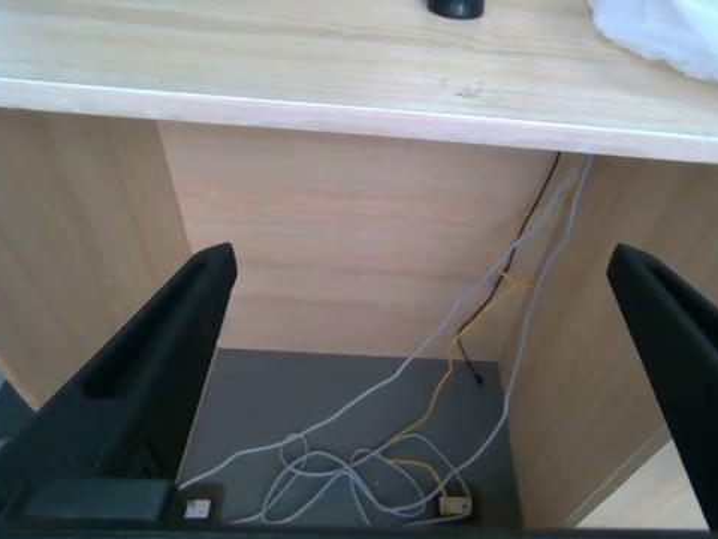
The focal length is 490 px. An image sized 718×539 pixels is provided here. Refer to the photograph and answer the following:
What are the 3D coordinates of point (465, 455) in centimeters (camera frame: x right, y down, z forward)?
(25.1, 43.2, 116.6)

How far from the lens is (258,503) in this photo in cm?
109.8

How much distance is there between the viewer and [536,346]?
1.072 m

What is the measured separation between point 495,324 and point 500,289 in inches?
4.86

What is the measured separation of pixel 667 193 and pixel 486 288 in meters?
0.511

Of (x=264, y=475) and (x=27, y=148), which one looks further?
(x=264, y=475)

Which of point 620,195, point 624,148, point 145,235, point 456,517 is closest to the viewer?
point 624,148

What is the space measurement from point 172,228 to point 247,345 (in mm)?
435

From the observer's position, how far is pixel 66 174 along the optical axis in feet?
2.188

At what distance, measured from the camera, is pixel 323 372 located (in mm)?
1305

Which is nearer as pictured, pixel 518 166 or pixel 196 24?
pixel 196 24

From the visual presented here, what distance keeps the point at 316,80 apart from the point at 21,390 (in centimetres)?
51.3

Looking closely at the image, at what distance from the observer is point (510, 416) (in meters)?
1.206

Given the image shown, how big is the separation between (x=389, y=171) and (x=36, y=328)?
0.593 metres

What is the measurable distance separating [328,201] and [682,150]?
29.41 inches

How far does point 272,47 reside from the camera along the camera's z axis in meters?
0.361

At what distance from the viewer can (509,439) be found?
46.86 inches

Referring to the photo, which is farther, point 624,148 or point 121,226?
point 121,226

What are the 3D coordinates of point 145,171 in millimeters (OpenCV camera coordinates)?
(-352, -163, 881)

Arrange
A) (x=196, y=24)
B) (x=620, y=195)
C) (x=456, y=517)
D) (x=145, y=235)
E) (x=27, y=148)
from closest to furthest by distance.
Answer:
(x=196, y=24)
(x=27, y=148)
(x=620, y=195)
(x=145, y=235)
(x=456, y=517)

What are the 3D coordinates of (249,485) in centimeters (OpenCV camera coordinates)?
(-23.5, 47.0, 112.1)

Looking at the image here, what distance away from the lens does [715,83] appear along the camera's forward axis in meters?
0.359

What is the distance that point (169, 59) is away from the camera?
1.091ft
